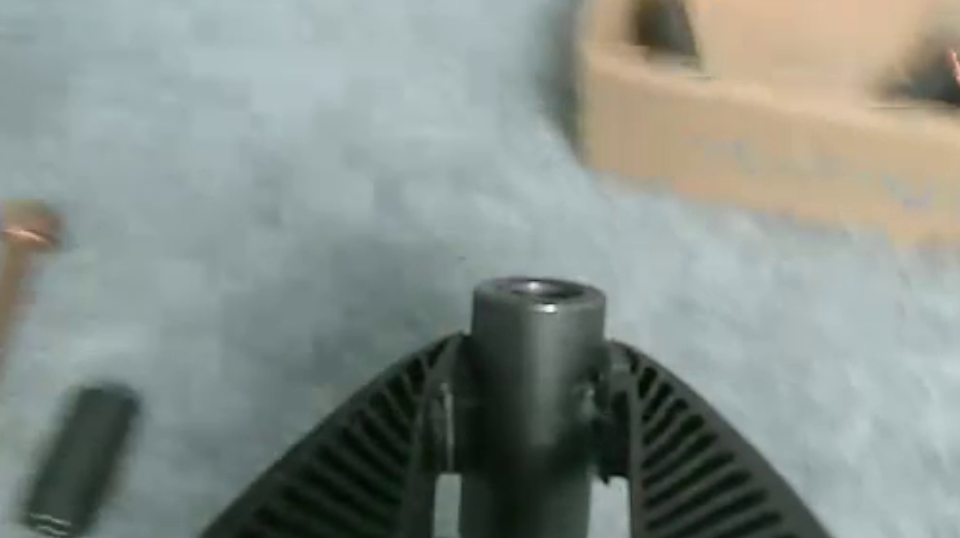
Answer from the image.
**Question:** Suppose the loose sleeve located at (81, 456) gets carried past the black sleeve located at (529, 330) to its far side. Would it go right or left across the image?
**Answer:** right

**Question:** First claim: the loose sleeve located at (81, 456) is nearer the camera than the black sleeve located at (529, 330). Second claim: the black sleeve located at (529, 330) is nearer the camera than the loose sleeve located at (81, 456). Which is true, the second claim or the first claim?
**Answer:** the second claim

**Question:** Which direction should the black sleeve located at (529, 330) be pushed, away from the camera or toward the camera, so it ends up the same distance from the lens as the loose sleeve located at (81, 456)?
**Answer:** away from the camera

**Question:** In pixel coordinates where y counts downward from the top row, which of the black sleeve located at (529, 330) or the loose sleeve located at (81, 456) has the smaller y value?
**Answer:** the black sleeve

**Question:** Suppose the loose sleeve located at (81, 456) got nudged directly toward the black sleeve located at (529, 330). Would it move to the right or left in the image?
**Answer:** right

